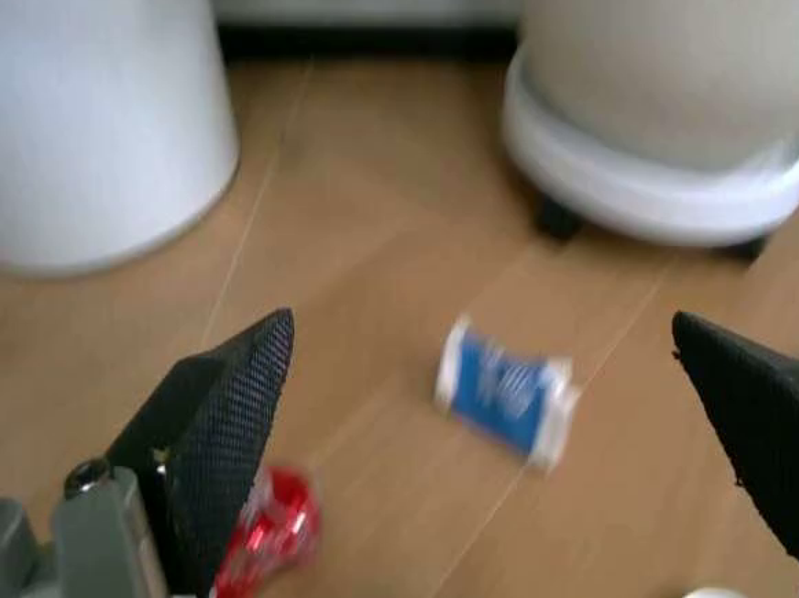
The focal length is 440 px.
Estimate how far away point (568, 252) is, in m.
0.572
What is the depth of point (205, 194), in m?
0.597
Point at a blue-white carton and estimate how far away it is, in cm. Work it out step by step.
Location: (505, 392)
Edges: (439, 366), (571, 420)
Apparent size = sqrt((571 - 439)**2 + (420 - 366)**2) = 143 px
True size ~ 12.4 cm
Distance = focal length * true size / apparent size = 440 * 12.4 / 143 = 38.2 cm
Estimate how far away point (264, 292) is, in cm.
52.3
